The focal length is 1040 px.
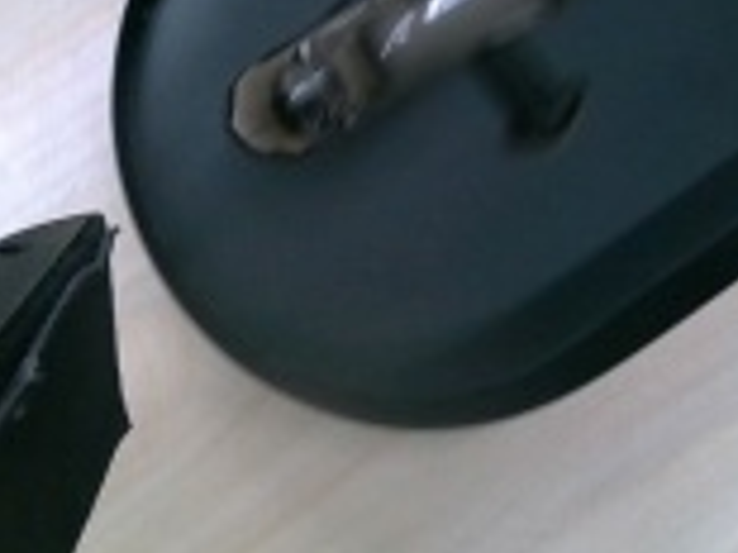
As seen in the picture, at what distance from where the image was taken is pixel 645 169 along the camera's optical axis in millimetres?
278

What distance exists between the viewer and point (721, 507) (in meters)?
0.29

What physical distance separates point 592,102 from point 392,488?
11.5cm

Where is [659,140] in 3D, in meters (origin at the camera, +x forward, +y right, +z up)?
(0.277, 0.078, 0.037)

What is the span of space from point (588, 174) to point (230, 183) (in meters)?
0.10

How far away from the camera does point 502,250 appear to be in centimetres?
27.5

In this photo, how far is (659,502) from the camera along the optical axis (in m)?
0.29

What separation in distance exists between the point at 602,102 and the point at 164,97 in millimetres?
115

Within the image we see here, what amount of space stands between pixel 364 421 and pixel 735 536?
0.11m

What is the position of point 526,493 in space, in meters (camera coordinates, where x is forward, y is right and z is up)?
(0.283, 0.042, -0.058)

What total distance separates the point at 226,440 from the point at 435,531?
61mm

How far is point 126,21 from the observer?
0.25m

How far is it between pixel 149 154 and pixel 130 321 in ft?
0.14

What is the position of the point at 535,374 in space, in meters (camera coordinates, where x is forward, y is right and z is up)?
(0.274, 0.044, -0.025)

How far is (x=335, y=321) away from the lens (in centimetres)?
27.0

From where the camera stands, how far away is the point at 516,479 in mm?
283

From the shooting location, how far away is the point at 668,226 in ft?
0.92

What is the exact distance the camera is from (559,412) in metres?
0.28
